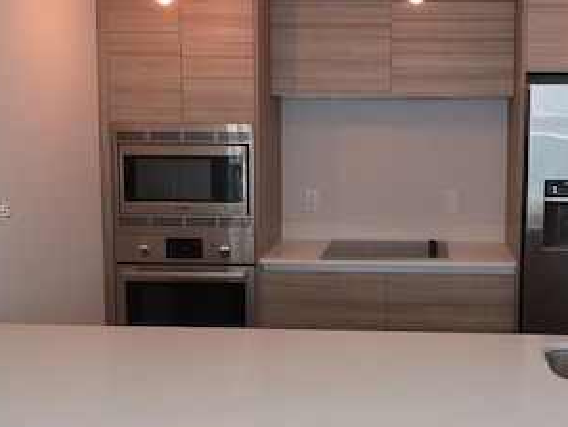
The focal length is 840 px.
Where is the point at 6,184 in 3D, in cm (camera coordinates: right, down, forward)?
(-98, -10, 311)

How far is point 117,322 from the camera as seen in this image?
4.05 meters

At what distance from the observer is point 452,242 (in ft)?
14.3

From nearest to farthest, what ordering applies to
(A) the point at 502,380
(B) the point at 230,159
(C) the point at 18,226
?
(A) the point at 502,380 < (C) the point at 18,226 < (B) the point at 230,159

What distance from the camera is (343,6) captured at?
3.98m

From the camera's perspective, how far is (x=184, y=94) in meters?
3.93

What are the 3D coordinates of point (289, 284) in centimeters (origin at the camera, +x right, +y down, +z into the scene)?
(3, 33, 394)

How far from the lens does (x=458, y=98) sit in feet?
13.6

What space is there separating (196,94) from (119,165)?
0.49 meters

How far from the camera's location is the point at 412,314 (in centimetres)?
386

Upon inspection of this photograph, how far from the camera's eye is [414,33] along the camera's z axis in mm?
3939

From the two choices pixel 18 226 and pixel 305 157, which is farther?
pixel 305 157

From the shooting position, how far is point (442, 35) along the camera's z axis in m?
3.93

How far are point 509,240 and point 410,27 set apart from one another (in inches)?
45.3

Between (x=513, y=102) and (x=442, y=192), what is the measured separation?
24.2 inches

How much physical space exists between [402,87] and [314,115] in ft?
2.04

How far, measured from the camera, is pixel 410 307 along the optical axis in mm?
3861

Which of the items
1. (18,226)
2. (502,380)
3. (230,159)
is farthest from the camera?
(230,159)

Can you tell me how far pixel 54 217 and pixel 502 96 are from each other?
212cm

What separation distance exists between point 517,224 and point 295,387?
196cm

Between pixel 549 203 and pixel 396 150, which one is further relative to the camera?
pixel 396 150

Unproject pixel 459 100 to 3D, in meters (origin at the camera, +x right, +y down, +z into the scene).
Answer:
(0.92, -0.59, 4.30)

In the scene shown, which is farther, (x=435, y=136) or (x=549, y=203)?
(x=435, y=136)
